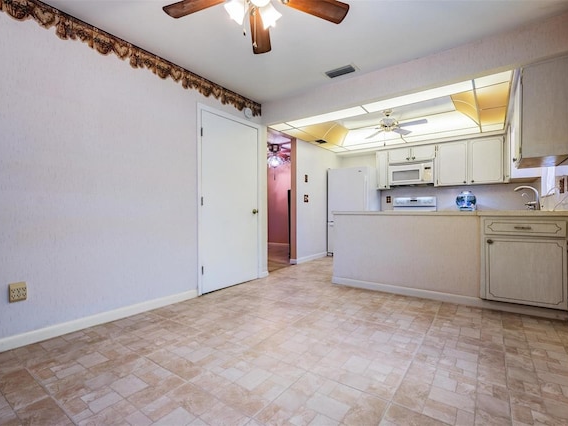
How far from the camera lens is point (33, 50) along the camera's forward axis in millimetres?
2061

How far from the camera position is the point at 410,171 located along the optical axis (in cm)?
524

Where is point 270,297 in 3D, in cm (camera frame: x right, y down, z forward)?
(-14, 91, 304)

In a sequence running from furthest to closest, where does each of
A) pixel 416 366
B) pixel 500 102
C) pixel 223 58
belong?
1. pixel 500 102
2. pixel 223 58
3. pixel 416 366

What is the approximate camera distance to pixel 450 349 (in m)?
1.84

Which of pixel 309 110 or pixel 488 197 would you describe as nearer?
pixel 309 110

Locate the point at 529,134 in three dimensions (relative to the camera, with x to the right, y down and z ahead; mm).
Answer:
(2036, -650, 2283)

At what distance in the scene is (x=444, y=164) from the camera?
4.89m

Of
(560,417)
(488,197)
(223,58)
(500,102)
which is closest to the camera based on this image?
(560,417)

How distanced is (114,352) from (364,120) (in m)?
4.35

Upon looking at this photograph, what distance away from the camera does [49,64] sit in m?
2.13

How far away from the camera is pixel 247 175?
150 inches

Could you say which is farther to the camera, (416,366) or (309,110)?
(309,110)

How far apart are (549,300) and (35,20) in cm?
456

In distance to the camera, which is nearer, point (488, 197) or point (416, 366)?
point (416, 366)

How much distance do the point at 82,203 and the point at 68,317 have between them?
88 cm

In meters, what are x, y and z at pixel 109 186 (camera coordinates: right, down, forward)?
(-1.49, -0.23, 2.44)

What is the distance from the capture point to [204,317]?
2487 mm

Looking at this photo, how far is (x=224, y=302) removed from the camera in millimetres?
2913

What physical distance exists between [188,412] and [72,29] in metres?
2.82

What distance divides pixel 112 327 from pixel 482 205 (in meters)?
5.55

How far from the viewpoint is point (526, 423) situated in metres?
1.18

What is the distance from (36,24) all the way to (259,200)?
2.67 m
